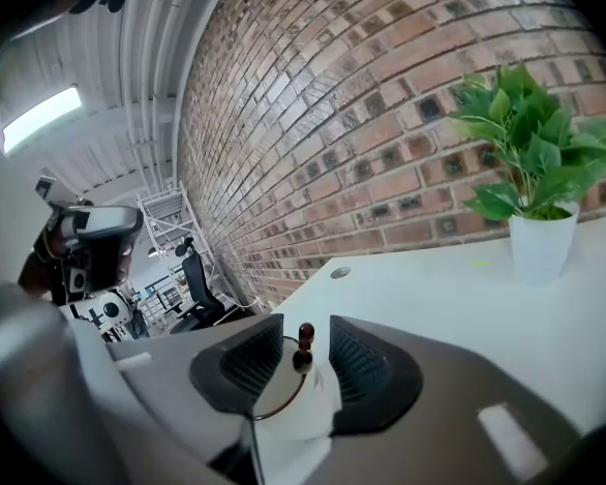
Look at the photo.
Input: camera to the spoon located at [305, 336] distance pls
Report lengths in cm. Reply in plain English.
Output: About 10.7 cm from the camera.
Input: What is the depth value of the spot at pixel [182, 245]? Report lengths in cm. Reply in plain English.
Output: The camera is 136.5 cm from the spot at pixel [182, 245].
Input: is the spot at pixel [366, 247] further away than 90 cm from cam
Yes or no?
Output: no
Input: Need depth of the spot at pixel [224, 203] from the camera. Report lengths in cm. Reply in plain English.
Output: I'd say 99.6 cm.
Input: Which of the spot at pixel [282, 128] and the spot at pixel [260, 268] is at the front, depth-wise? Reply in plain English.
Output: It looks like the spot at pixel [282, 128] is nearer.
